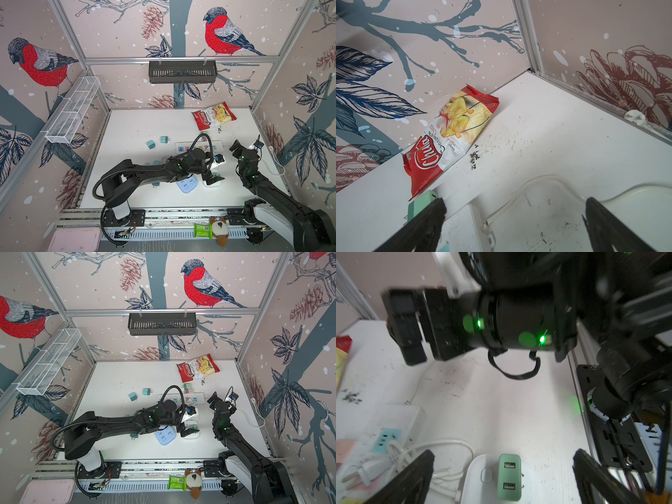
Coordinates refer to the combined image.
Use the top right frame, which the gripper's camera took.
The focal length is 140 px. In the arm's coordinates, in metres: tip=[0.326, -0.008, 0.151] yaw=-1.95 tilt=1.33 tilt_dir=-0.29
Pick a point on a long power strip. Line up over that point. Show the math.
Long power strip: pixel (466, 229)
Where the gripper would land: (553, 247)
Gap right in the image: about -0.112 m
Gap up in the image: about 0.022 m
Image right, in the arm's axes = (cos(yaw), sin(yaw)) = (cos(-1.95), sin(-1.95)) = (-0.370, -0.929)
Image up, in the arm's axes = (-sin(yaw), cos(yaw)) = (0.929, -0.370)
Move = gap right * image right + gap up * image up = -0.112 * (-0.370, -0.929) + 0.022 * (0.929, -0.370) = (0.062, 0.096) m
Goal = tip + move = (0.326, -0.008) + (0.062, 0.096) = (0.388, 0.088) m
Distance to move = sqrt(0.062^2 + 0.096^2) = 0.114 m
Already lined up (within 0.02 m)? 0.114 >= 0.02, so no
